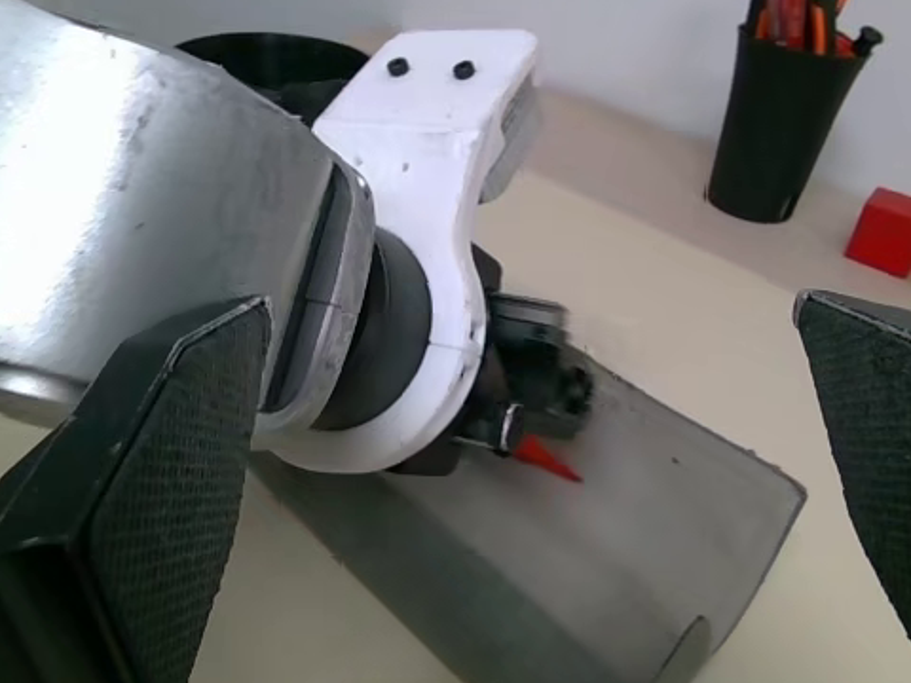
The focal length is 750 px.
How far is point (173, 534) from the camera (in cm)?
7.0
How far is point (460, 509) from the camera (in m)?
0.26
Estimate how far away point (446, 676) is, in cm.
20.6
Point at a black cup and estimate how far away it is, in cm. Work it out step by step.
Position in the image: (756, 173)
Opposite edges: (758, 221), (801, 51)
Span in pixels = sqrt((801 - 758)^2 + (221 - 51)^2) = 175 px
Real span ≈ 11.0 cm
Depth = focal length * real span / span in pixels = 750 * 11.0 / 175 = 47.1 cm
